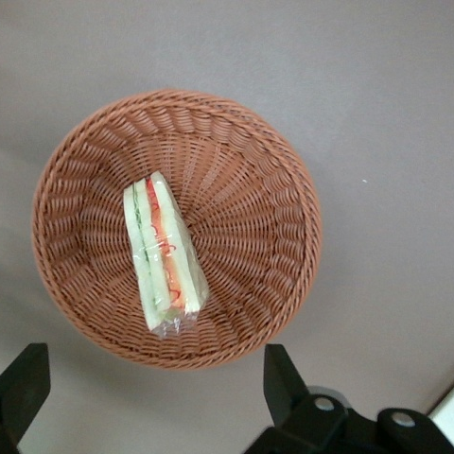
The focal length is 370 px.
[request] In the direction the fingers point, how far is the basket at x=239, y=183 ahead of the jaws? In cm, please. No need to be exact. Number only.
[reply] 24
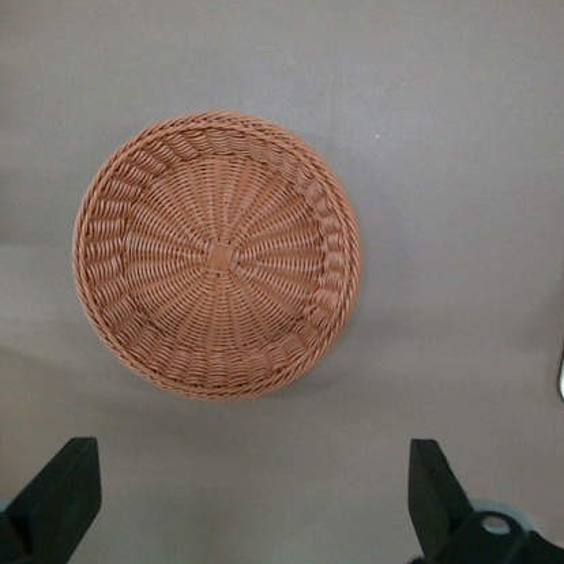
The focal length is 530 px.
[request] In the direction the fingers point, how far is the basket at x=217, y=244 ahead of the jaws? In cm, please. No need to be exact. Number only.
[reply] 42
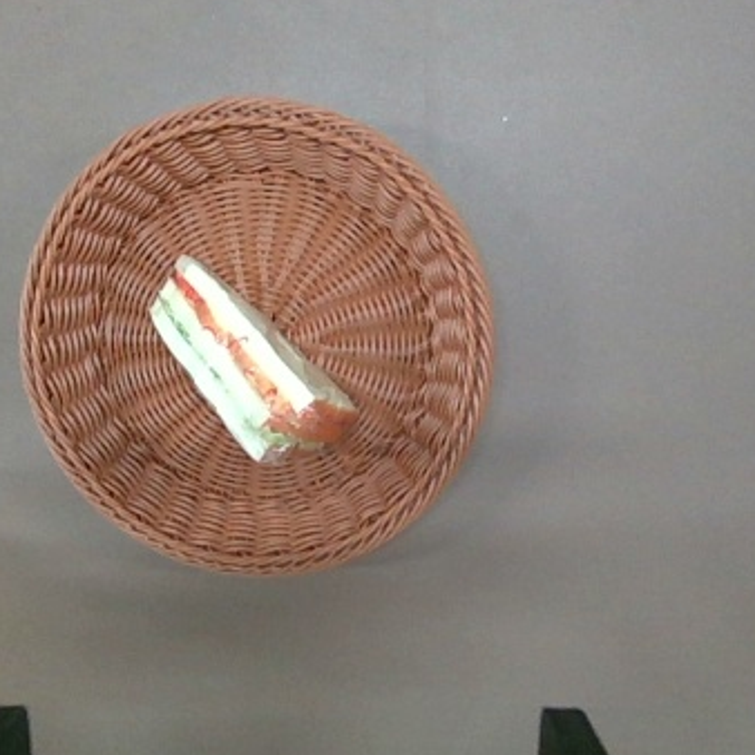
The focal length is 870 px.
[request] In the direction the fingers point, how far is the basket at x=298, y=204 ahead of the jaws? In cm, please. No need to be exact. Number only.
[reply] 42
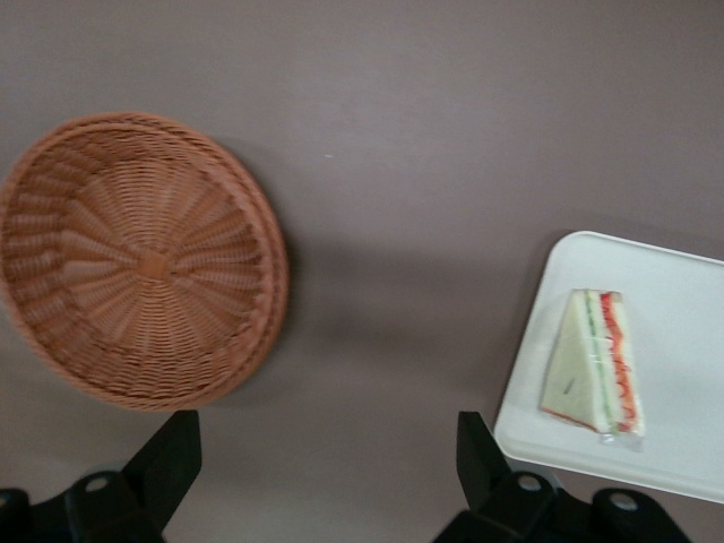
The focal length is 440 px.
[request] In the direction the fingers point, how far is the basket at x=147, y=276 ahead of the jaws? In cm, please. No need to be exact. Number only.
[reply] 31
